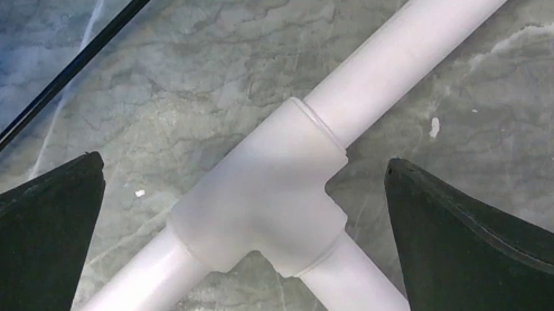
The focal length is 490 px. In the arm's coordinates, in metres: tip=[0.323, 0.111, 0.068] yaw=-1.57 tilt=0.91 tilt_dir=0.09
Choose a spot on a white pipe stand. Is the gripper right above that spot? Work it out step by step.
White pipe stand: pixel (256, 207)
Spot straight below the gripper: (254, 161)
Offset right in the image ≈ 0.001 m
Offset up in the image ≈ -0.017 m
Image right, in the arm's axes = (cos(yaw), sin(yaw)) = (cos(-1.57), sin(-1.57)) = (0.001, -1.000)
Image up, in the arm's axes = (-sin(yaw), cos(yaw)) = (1.000, 0.001)
Move = offset right × image right + offset up × image up = 0.001 × (0.001, -1.000) + (-0.017) × (1.000, 0.001) = (-0.017, -0.001) m
Goal = tip + move = (0.323, 0.111) + (-0.017, -0.001) = (0.306, 0.110) m
Length of the move = √((-0.017)² + (-0.001)²) = 0.017 m
Lined up (within 0.02 m)? 0.017 < 0.02, so yes
